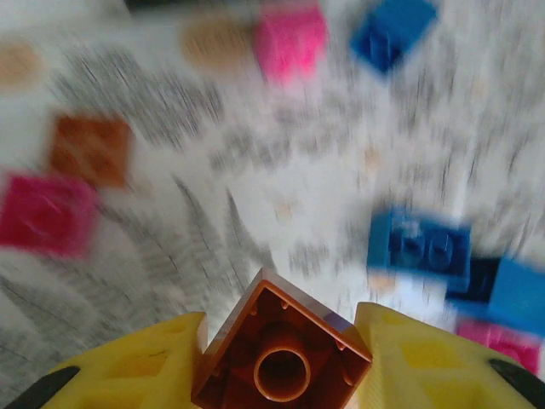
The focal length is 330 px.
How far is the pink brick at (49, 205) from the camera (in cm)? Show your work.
True size: about 3.1 cm
Opposite edges: (42, 253), (54, 177)
Apparent size = sqrt((54 - 42)^2 + (253 - 177)^2) = 77 px
Depth = focal length * true size / apparent size = 330 * 3.1 / 77 = 13.3 cm
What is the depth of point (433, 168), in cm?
20.2
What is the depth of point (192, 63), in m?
0.185
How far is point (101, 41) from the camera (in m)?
0.177
